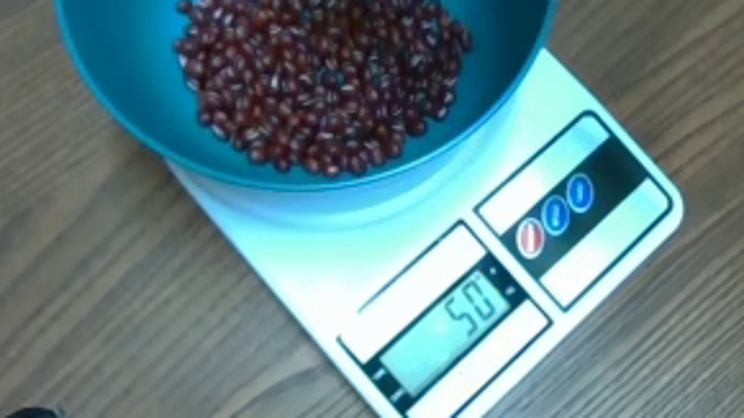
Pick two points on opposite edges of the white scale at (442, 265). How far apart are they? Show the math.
True size: about 15.1 cm
Edge pixels: (297, 320), (574, 78)
Size in the image = sqrt((574 - 297)^2 + (320 - 78)^2) = 368 px
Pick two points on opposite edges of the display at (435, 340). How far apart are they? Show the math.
True size: about 5.1 cm
Edge pixels: (397, 377), (494, 286)
Size in the image = sqrt((494 - 397)^2 + (377 - 286)^2) = 133 px
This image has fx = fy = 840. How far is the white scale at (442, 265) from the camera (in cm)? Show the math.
Depth = focal length * true size / size in the image = 840 * 15.1 / 368 = 34.5 cm
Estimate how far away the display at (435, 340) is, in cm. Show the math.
Depth = focal length * true size / size in the image = 840 * 5.1 / 133 = 32.2 cm
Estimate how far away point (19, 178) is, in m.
0.35
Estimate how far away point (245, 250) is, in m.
0.32
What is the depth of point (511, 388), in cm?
33.7
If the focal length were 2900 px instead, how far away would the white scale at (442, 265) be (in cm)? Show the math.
Depth = focal length * true size / size in the image = 2900 * 15.1 / 368 = 119.0 cm
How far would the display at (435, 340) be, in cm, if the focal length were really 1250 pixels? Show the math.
Depth = focal length * true size / size in the image = 1250 * 5.1 / 133 = 47.9 cm
